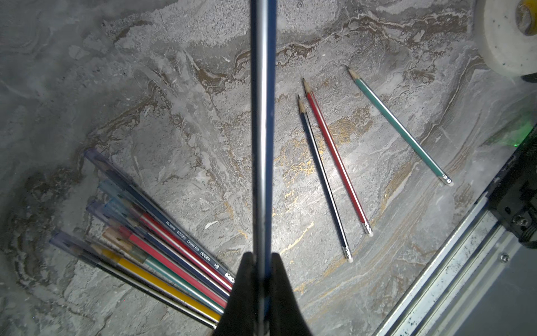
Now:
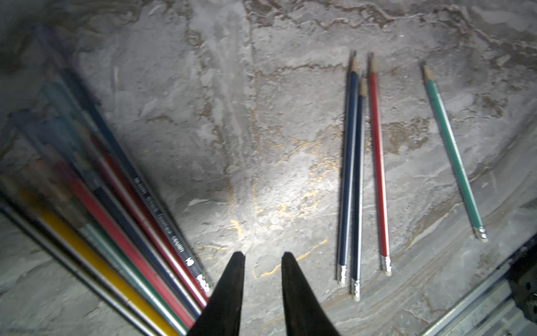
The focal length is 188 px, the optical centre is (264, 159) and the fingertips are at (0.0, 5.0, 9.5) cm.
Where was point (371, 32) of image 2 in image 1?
[298, 63]
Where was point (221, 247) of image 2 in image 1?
[236, 251]
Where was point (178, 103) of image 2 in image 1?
[179, 164]
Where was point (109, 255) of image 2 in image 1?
[165, 275]
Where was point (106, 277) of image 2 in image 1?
[167, 290]
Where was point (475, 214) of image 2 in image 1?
[434, 166]
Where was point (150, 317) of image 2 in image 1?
[201, 309]
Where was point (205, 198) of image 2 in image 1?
[215, 220]
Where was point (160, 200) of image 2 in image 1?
[185, 231]
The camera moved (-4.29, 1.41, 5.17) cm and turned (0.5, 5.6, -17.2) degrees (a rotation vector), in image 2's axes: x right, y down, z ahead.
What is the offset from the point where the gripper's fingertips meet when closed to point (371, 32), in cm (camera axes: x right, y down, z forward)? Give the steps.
Match in image 1: (298, 63)
Lens distortion: small
With the camera's turn undone = (298, 63) rotated by (-0.5, -5.6, 17.2) degrees = (305, 78)
Disparity in x = 305 - 371 = -66 px
Pixels from centre = 305 - 264 = 41 px
Depth = (focal length · move right - pixels from centre · move ahead) / disparity = (188 · (-4.29) - 41 · 5.17) / (-66) = (-806.52 - 211.97) / (-66) = -1018.49 / (-66) = 15.4 cm
Right of the camera ≈ 8.8 cm
Down from the camera ≈ -9.7 cm
From the fingertips = (right, down, depth) - fingertips = (8.8, -9.7, 15.4) - (0.0, 5.0, 9.5) = (8.8, -14.7, 5.9) cm
Between the fingers? no
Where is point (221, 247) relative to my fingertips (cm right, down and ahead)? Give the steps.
Match in image 1: (236, 251)
Lens distortion: small
With the camera's turn undone = (236, 251) rotated by (-0.5, -5.6, 17.2) degrees = (190, 240)
Disparity in x = 190 - 221 = -31 px
Pixels from centre = 190 - 264 = -74 px
Depth = (focal length · move right - pixels from centre · move ahead) / disparity = (188 · (-4.29) - (-74) · 5.17) / (-31) = (-806.52 - (-382.58)) / (-31) = -423.94 / (-31) = 13.7 cm
Right of the camera ≈ -3.1 cm
Down from the camera ≈ 6.1 cm
From the fingertips = (right, down, depth) - fingertips = (-3.1, 6.1, 13.7) - (0.0, 5.0, 9.5) = (-3.1, 1.1, 4.2) cm
Between the fingers? no
